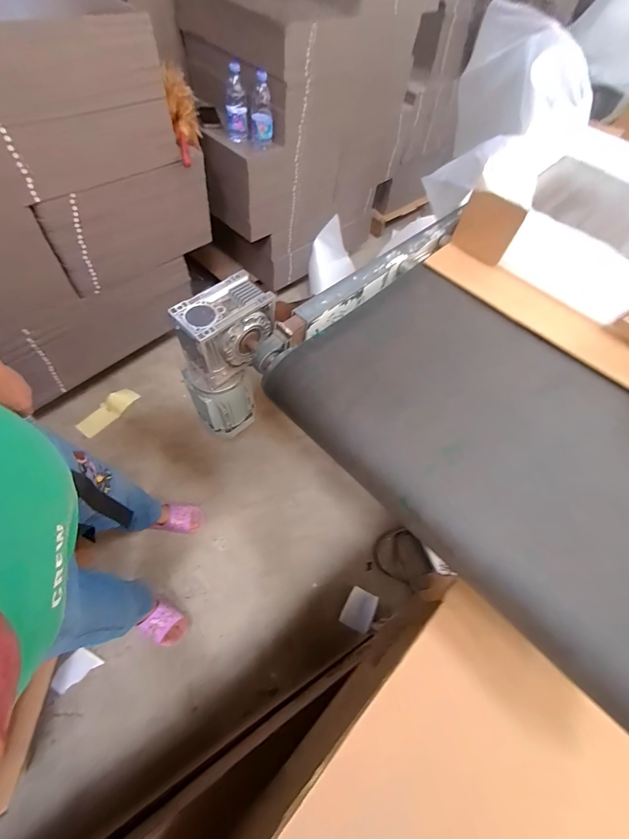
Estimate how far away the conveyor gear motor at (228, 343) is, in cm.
88.3
